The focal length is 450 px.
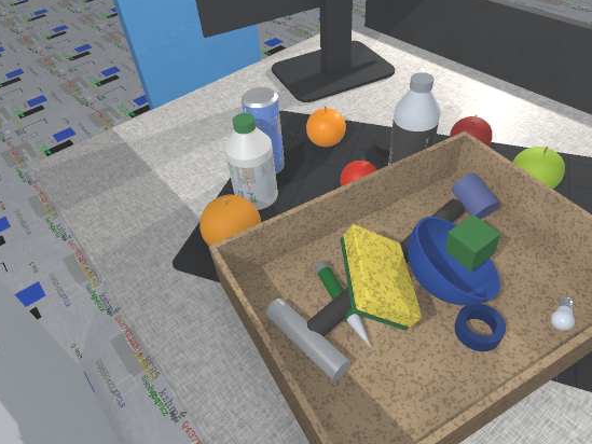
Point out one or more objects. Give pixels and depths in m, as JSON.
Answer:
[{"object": "bottle", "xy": [414, 119], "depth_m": 0.619}, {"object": "marker", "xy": [334, 291], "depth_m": 0.545}, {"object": "cylinder", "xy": [476, 196], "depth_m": 0.608}]

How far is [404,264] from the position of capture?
522mm

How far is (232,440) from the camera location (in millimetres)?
454

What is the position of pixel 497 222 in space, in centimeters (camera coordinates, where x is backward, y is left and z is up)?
(-62.7, -27.6, -0.1)

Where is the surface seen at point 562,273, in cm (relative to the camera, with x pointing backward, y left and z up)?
(-56.4, -32.7, -6.3)

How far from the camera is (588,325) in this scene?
0.514 metres

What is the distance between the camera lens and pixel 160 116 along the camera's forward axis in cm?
87.0

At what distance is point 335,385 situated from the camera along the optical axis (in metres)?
0.483

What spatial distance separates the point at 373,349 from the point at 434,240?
0.161 meters

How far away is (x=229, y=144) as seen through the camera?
61.5 centimetres

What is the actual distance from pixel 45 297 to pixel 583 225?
1384 millimetres

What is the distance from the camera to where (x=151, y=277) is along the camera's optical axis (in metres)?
0.602

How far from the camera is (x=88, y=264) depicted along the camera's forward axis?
142.8cm

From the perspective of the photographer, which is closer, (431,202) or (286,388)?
(286,388)

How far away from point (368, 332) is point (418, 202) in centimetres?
23.0

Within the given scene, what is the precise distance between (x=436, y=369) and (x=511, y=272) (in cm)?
17.2
